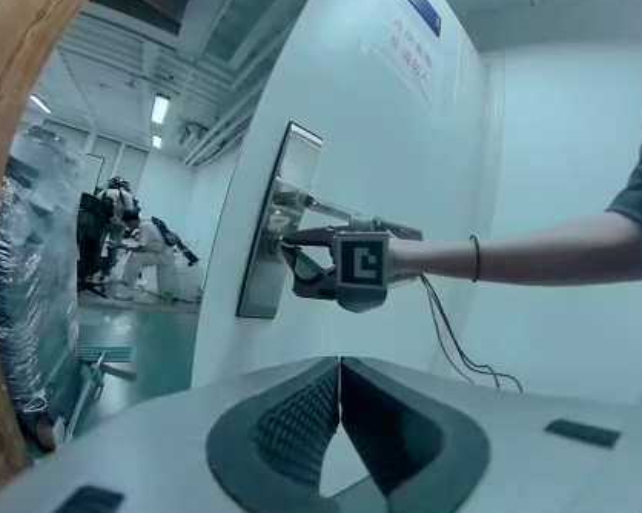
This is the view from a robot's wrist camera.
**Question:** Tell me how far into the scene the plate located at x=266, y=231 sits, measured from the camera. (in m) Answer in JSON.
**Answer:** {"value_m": 0.339}

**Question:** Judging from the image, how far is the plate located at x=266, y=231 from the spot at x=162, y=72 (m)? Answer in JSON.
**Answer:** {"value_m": 3.307}

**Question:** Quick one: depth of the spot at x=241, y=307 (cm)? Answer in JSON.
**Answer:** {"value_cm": 34.1}

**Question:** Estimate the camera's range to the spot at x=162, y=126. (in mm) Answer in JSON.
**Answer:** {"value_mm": 3410}

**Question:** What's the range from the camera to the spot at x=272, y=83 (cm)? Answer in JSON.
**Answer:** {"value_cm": 28.6}

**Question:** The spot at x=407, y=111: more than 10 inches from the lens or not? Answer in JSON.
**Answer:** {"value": true}

